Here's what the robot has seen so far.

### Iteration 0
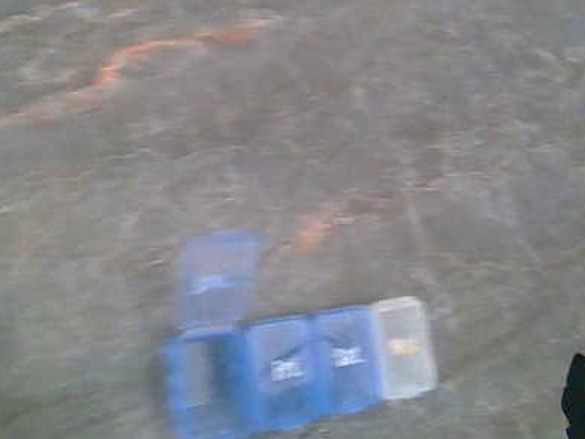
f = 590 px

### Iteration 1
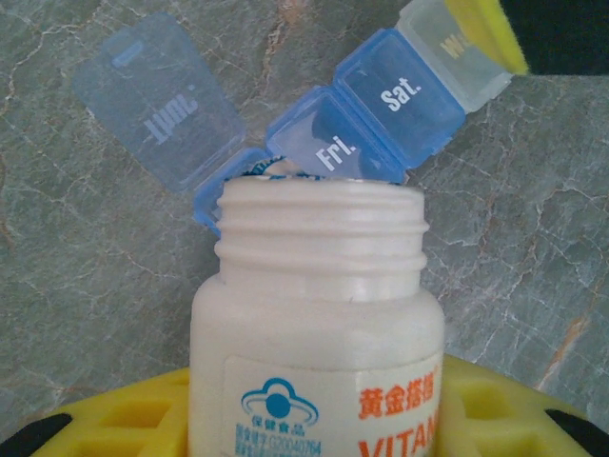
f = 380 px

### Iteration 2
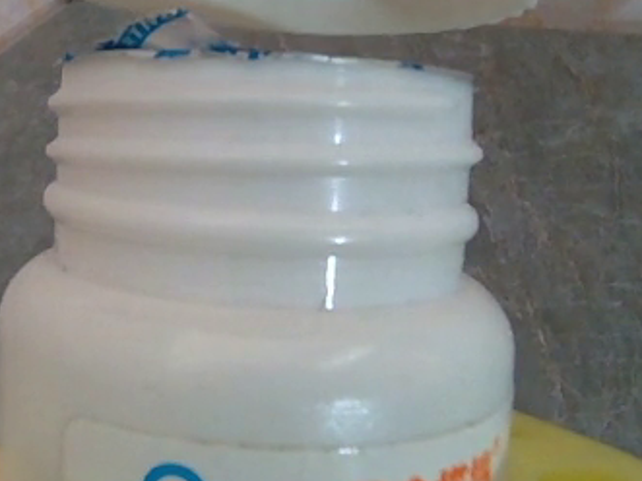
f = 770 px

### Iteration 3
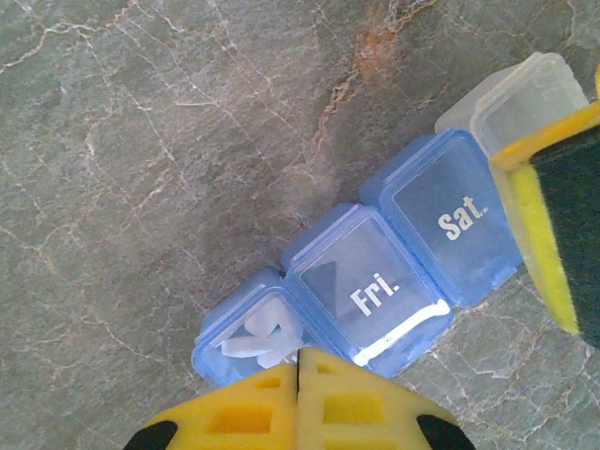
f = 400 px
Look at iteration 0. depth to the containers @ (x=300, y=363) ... 23.4 centimetres.
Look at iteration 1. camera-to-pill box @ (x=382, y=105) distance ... 11.5 centimetres.
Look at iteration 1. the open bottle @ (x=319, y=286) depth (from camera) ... 5.5 centimetres.
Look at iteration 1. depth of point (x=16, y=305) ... 11.9 centimetres.
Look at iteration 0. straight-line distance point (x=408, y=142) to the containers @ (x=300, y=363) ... 13.6 centimetres.
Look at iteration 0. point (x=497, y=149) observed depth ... 34.1 centimetres.
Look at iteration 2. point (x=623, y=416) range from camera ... 31.3 centimetres.
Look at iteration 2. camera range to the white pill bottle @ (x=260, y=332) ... 5.5 centimetres.
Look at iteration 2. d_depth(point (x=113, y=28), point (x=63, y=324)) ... 57.0 centimetres.
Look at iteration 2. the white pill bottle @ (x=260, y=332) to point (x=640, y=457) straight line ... 28.0 centimetres.
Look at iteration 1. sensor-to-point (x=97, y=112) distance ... 12.2 centimetres.
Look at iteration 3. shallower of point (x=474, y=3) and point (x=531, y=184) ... Point (x=531, y=184).
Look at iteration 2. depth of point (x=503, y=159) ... 44.4 centimetres.
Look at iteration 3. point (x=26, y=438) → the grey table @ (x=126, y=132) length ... 8.9 centimetres.
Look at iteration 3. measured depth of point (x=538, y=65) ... 9.7 centimetres.
